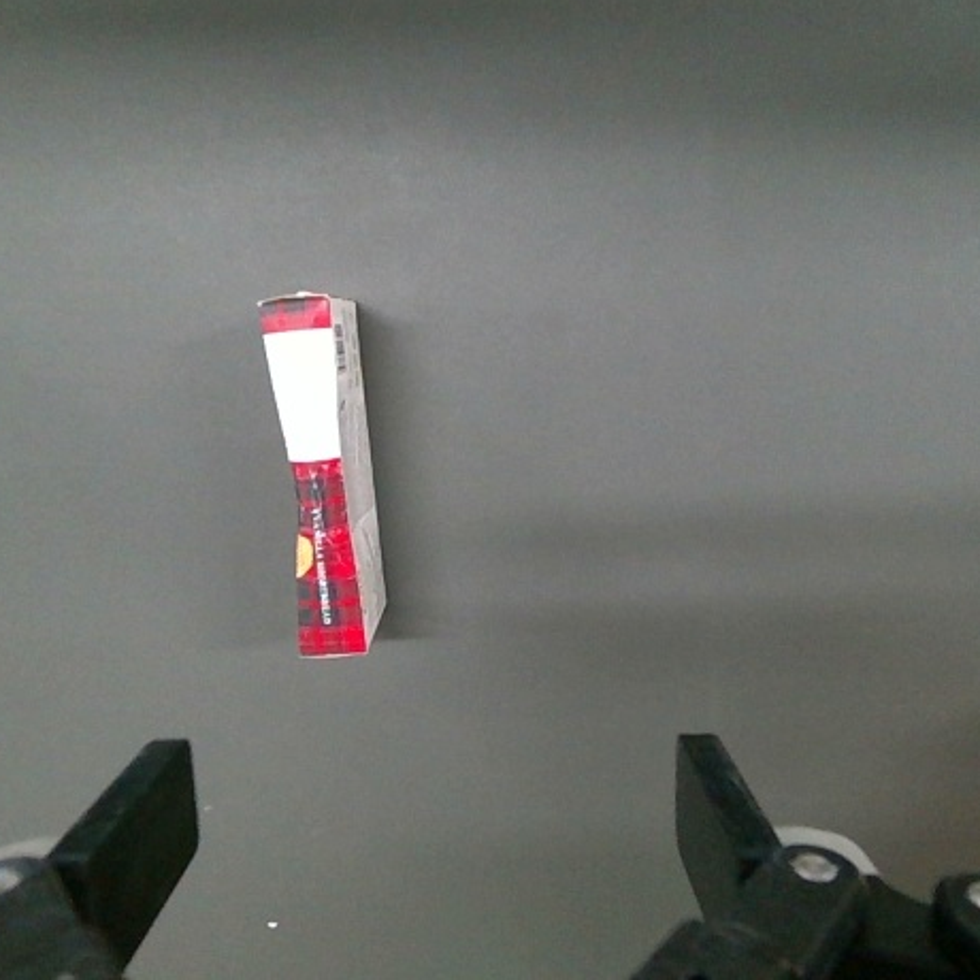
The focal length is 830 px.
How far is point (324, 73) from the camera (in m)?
0.486
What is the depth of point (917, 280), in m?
0.509
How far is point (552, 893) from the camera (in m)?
0.602
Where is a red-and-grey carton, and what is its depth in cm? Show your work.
Pixel: (324, 476)
Endpoints: (305, 292), (345, 654)
Size in the image = sqrt((345 - 305)^2 + (654 - 292)^2) = 364 px
Physical size: about 21.8 cm
Distance = focal length * physical size / size in the image = 830 * 21.8 / 364 = 49.7 cm
